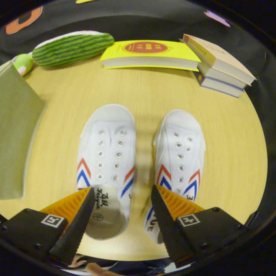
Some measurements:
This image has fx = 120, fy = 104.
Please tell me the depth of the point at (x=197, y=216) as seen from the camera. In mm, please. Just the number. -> 67
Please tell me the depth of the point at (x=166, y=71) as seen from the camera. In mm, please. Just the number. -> 295
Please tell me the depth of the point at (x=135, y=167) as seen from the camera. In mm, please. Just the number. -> 196
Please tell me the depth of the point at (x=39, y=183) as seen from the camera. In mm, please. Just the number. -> 161
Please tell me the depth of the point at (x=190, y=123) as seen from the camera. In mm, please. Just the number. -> 190
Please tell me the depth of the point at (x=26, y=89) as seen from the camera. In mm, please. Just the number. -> 139
